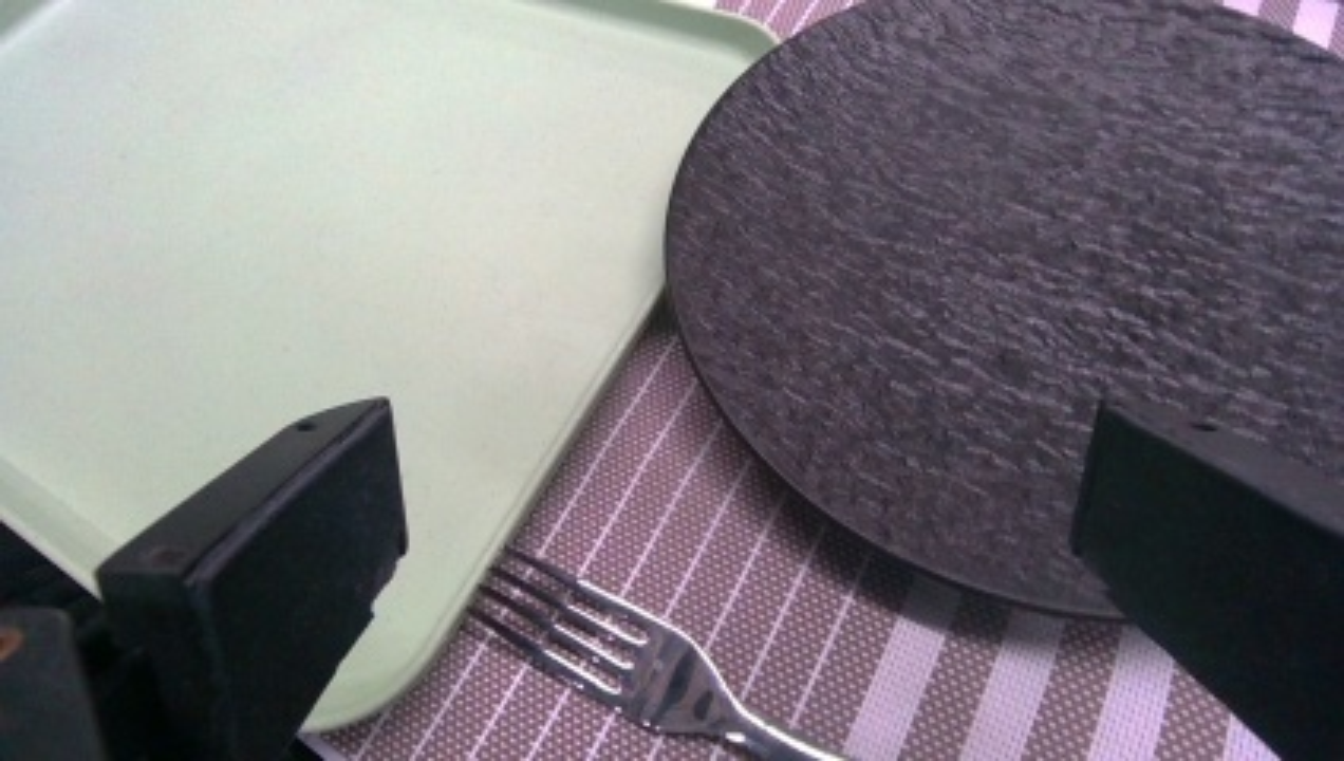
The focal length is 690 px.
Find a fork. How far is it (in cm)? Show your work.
Position in the image: (600, 642)
Opposite edges: (635, 721), (684, 633)
Apparent span = √((684 - 635)² + (721 - 633)²) = 101 px
Actual span ≈ 2.4 cm
Distance from the camera = focal length · actual span / apparent span = 690 · 2.4 / 101 = 16.4 cm
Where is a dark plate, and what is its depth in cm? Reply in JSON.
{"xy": [1006, 220], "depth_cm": 20.4}
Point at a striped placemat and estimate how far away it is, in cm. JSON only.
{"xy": [908, 670], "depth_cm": 16.3}
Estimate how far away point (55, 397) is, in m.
0.228
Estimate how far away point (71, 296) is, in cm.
24.9
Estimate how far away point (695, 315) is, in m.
0.190
